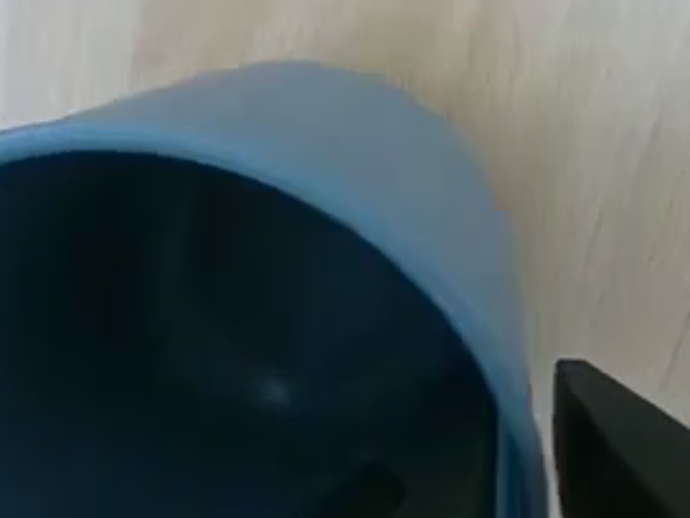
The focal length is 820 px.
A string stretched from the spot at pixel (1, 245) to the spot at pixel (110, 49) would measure 57 millimeters.
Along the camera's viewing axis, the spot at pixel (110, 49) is 171 millimeters out.
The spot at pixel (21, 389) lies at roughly 137 millimeters from the camera.
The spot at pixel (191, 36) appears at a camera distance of 167 millimeters.
